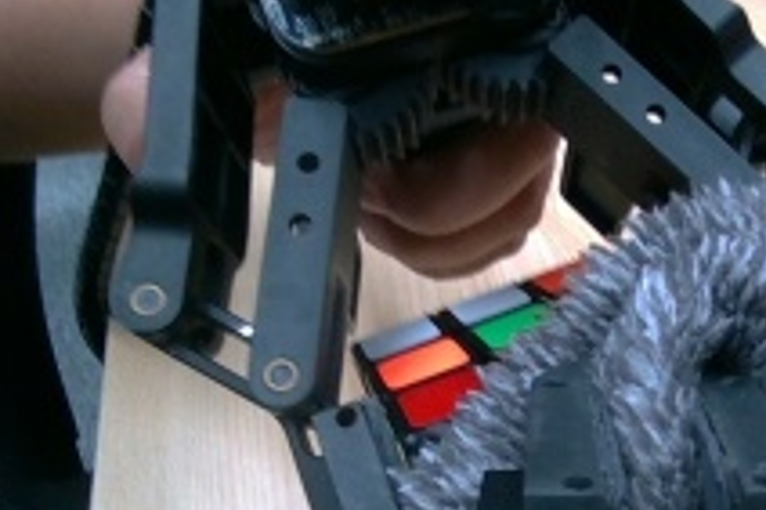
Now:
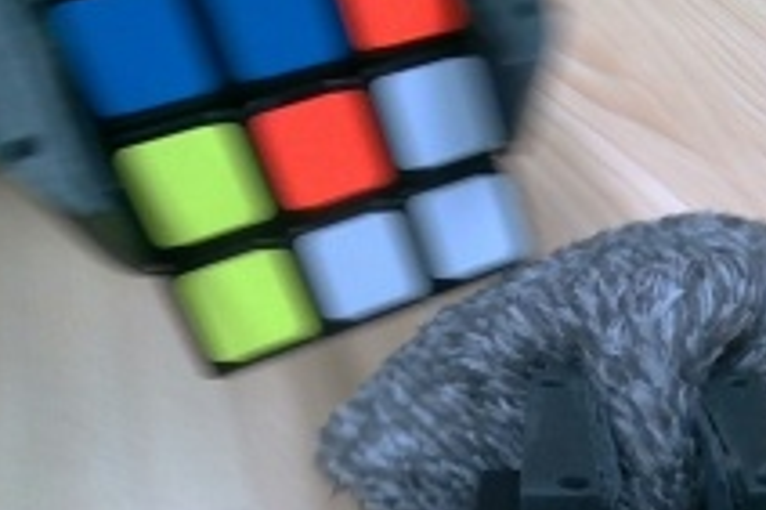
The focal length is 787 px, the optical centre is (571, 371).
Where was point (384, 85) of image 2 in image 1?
hidden
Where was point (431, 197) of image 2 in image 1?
hidden
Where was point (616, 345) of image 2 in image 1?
moved
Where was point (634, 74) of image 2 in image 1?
out of view
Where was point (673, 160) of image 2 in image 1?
out of view
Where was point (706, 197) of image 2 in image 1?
out of view
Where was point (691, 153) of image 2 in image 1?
out of view
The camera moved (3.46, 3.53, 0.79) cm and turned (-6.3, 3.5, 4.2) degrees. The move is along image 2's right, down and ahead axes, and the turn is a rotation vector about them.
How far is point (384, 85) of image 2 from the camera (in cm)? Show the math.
In image 1: hidden, so can't triangulate
Estimated depth ≈ 12.0 cm
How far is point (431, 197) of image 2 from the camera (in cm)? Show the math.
In image 1: hidden, so can't triangulate
Estimated depth ≈ 12.7 cm
